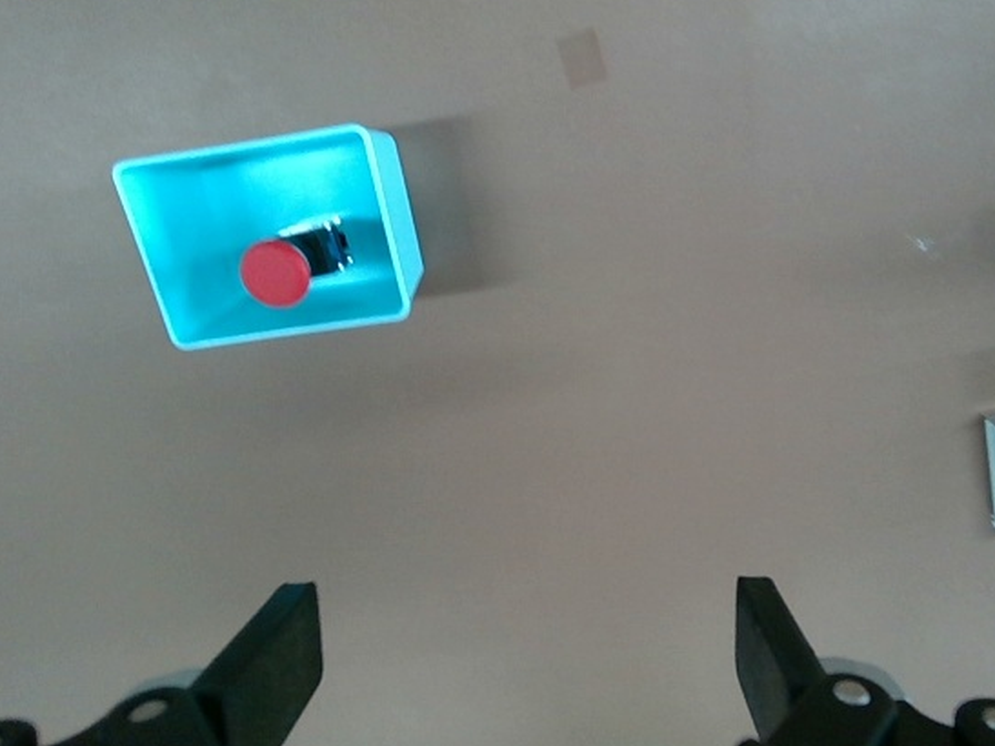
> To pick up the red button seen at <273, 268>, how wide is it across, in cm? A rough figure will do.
Somewhere near 4 centimeters.
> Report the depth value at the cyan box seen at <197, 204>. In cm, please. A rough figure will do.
Its depth is about 44 centimeters.
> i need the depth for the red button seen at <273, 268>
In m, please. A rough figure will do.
It's about 0.38 meters away.
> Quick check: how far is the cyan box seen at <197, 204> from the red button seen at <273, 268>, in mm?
Straight line: 99 millimeters.
